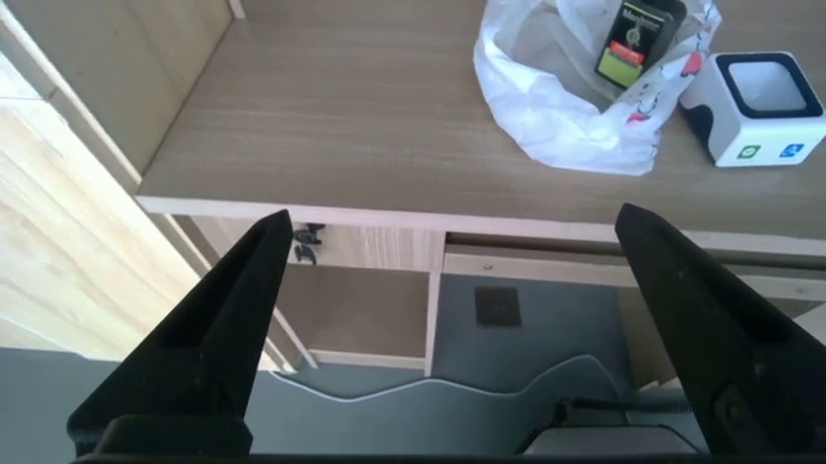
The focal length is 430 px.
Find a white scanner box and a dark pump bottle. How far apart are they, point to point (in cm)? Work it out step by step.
White scanner box: at (762, 89), depth ≈ 42.5 cm
Dark pump bottle: at (635, 38), depth ≈ 46.3 cm
Offset across the image ≈ 12.8 cm
Depth offset = 46.3 - 42.5 = 3.8 cm
Total distance = sqrt(offset across the image^2 + depth offset^2) = sqrt(12.8^2 + 3.8^2) = 13.4 cm
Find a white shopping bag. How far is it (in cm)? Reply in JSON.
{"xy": [567, 105], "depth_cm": 39.0}
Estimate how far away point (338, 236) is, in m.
0.475
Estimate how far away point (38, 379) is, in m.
1.052
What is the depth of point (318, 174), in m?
0.432
